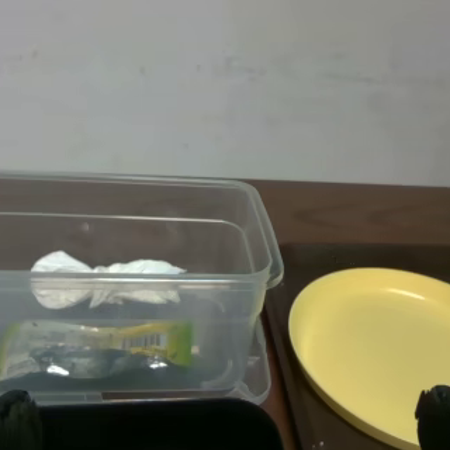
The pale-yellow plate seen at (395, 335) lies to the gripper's right.
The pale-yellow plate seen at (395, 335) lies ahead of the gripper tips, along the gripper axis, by 224 millimeters.
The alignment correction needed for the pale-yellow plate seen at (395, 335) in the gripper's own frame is 134 millimeters right and 146 millimeters down.
